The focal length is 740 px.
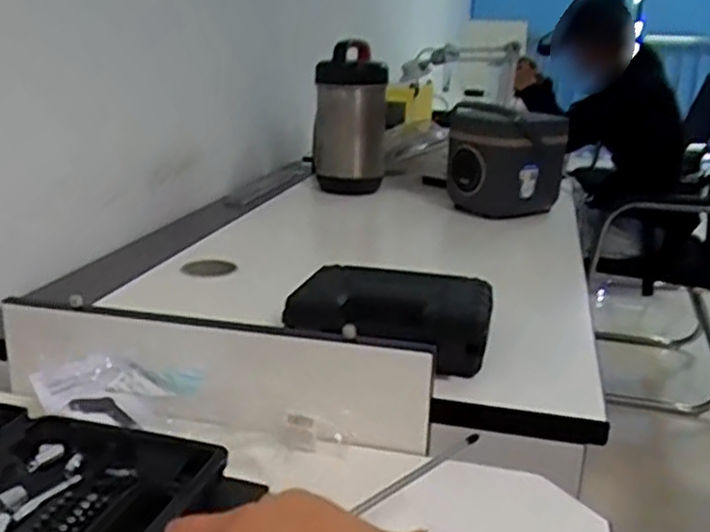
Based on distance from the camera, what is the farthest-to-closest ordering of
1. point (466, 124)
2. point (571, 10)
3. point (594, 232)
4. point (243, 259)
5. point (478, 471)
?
point (571, 10) > point (594, 232) > point (243, 259) > point (466, 124) > point (478, 471)

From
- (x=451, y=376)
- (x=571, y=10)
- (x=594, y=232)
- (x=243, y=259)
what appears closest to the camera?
(x=451, y=376)

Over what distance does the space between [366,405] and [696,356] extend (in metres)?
2.402

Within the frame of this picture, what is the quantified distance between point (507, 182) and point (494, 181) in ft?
0.082

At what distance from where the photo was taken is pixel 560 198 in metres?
1.465

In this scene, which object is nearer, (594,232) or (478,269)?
(478,269)

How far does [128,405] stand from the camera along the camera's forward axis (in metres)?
0.658

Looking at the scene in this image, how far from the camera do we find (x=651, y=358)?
2687mm

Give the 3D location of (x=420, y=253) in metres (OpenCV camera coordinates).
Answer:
(0.136, -0.025, 1.536)

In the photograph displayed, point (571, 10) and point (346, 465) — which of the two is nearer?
point (346, 465)

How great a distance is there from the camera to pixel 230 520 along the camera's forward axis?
360 mm

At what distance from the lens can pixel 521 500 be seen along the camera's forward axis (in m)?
0.572

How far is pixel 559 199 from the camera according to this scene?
145.8 cm

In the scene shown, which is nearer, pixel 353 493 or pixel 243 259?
pixel 353 493

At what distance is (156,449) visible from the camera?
0.554 m

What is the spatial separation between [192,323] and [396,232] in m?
0.996

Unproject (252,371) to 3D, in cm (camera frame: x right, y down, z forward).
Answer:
(-8.5, 8.8, 61.1)

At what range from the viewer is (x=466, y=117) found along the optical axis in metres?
1.349

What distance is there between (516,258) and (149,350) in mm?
884

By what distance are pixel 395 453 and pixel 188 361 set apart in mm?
191

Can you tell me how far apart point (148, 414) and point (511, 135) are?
2.904 ft

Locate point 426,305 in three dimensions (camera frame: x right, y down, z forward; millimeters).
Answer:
(71, 40, 732)

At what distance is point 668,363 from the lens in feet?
8.898
